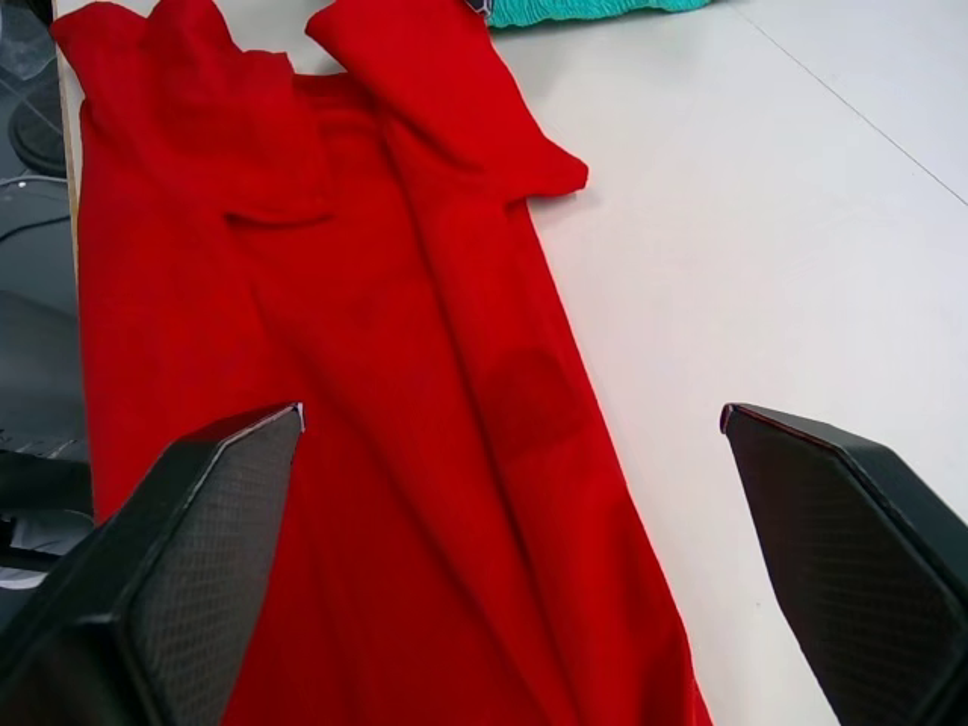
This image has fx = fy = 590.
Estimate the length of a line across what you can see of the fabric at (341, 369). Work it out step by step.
True span ≈ 15.8 cm
Endpoints: (87, 392), (575, 348)
Span in pixels = √((575 − 87)² + (392 − 348)²) = 490 px
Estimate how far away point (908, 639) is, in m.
0.06
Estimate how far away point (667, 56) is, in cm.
34.4
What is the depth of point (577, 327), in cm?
23.6
